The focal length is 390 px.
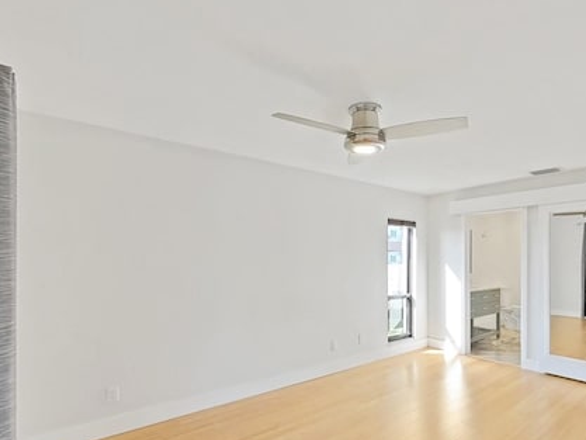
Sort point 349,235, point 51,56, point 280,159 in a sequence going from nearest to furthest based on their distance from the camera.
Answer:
point 51,56 < point 280,159 < point 349,235

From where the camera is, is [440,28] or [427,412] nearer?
[440,28]

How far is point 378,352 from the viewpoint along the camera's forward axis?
5.09 meters

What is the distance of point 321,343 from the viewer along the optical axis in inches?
179

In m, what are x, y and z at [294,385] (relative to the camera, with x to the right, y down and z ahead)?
(0.03, 1.83, 4.20)

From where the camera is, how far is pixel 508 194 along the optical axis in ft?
15.4

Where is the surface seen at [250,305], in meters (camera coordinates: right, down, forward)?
(-0.40, 0.89, 4.05)

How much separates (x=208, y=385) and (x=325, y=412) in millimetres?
1124

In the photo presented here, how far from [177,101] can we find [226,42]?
897mm

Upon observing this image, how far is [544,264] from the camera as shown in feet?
14.2

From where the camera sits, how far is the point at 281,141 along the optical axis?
11.6 feet

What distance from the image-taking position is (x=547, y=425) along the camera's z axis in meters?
2.85

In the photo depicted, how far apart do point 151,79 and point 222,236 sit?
1723mm

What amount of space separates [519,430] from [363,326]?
92.5 inches

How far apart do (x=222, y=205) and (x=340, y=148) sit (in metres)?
1.26

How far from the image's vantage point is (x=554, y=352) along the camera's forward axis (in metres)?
4.21

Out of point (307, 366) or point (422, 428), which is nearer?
point (422, 428)

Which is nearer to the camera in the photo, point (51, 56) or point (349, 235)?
point (51, 56)

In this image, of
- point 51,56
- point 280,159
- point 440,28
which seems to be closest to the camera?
point 440,28

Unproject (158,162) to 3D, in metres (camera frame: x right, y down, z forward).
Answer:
(-1.12, -0.47, 3.63)

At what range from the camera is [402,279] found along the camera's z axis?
5.65m

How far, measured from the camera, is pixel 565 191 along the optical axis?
414 cm

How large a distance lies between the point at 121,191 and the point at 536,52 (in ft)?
10.1
